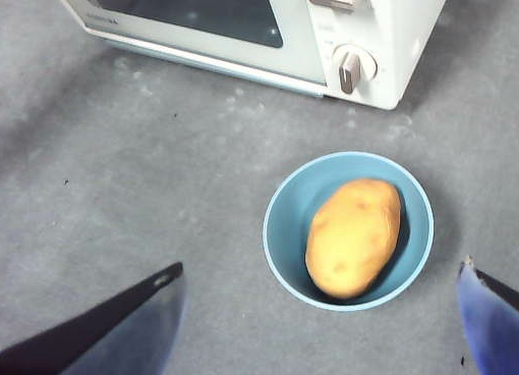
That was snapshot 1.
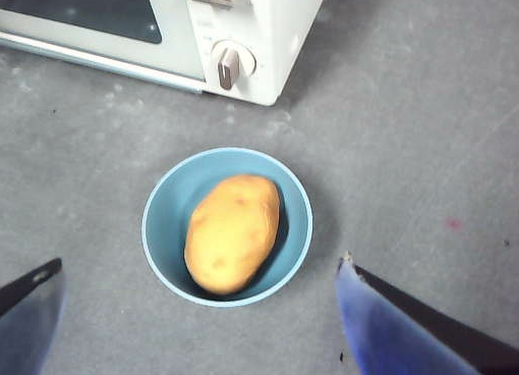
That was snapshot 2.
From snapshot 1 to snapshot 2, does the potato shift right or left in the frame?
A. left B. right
A. left
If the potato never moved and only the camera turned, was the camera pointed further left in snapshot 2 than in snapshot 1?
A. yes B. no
B. no
